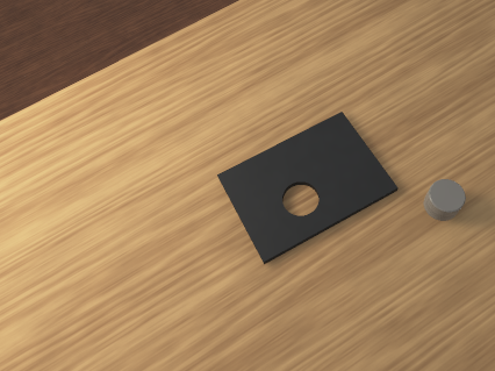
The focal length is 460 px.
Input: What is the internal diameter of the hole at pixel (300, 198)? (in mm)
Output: around 40 mm
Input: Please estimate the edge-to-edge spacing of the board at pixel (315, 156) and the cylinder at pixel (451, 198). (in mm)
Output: around 30 mm
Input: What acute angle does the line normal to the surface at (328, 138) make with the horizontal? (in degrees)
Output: around 90 degrees
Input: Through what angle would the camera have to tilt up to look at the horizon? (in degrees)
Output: around 64 degrees
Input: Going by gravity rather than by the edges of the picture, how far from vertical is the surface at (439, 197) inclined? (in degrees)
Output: around 90 degrees
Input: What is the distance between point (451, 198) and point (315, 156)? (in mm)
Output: around 152 mm
